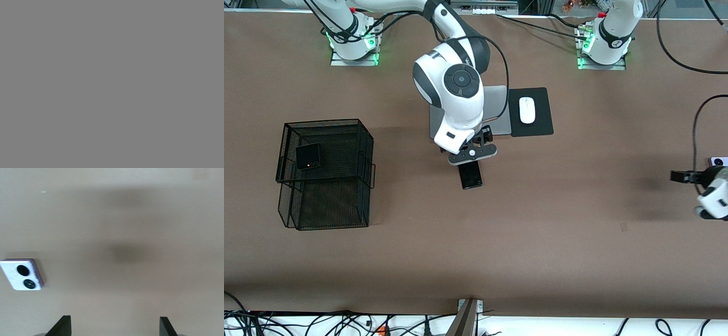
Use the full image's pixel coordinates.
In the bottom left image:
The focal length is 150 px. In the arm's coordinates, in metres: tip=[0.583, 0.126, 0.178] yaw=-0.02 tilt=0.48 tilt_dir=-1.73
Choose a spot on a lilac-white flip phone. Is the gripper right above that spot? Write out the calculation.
Lilac-white flip phone: pixel (22, 274)
Where the gripper would land: (126, 245)
Error right in the image: about -0.251 m
Error up in the image: about -0.073 m
Image right, in the arm's axes = (cos(yaw), sin(yaw)) = (cos(-0.02), sin(-0.02)) = (1.000, -0.020)
Image up, in the arm's axes = (-sin(yaw), cos(yaw)) = (0.020, 1.000)
Move = error right * image right + error up * image up = -0.251 * (1.000, -0.020) + (-0.073) * (0.020, 1.000) = (-0.252, -0.068) m
Target = tip + move = (0.583, 0.126) + (-0.252, -0.068) = (0.331, 0.058) m
Length of the move = sqrt((-0.252)^2 + (-0.068)^2) = 0.261 m
Lined up (within 0.02 m)? 0.261 >= 0.02, so no
